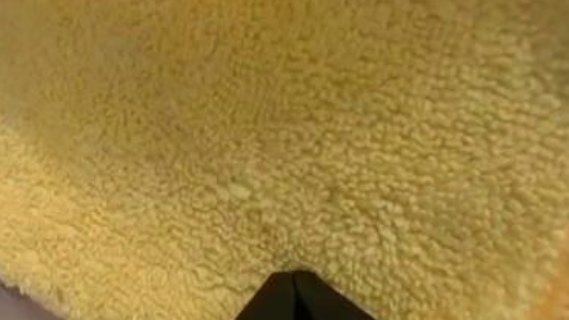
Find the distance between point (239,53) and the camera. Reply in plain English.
The distance from the camera to point (239,53) is 115 millimeters.
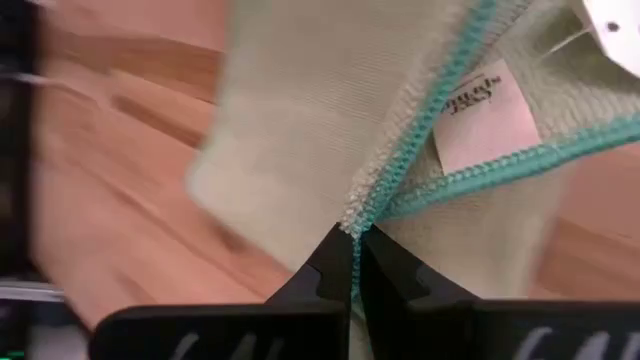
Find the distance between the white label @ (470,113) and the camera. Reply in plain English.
The distance from the camera to the white label @ (470,113) is 165 millimeters.
